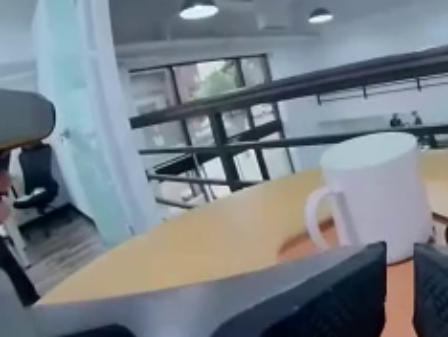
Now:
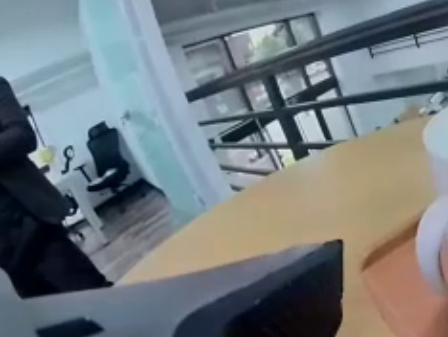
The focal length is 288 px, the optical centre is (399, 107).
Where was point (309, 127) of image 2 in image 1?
[247, 167]
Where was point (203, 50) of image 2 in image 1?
[149, 77]
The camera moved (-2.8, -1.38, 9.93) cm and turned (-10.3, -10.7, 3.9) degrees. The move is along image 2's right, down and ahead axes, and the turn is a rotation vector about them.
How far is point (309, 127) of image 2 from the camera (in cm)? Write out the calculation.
Same point in image 1: (247, 167)
Lens distortion: too large to triangulate
Depth by eye ~ 616.1 cm
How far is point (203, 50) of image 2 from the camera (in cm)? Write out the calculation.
Same point in image 1: (149, 77)
Lens distortion: too large to triangulate
Depth by eye ~ 456.0 cm
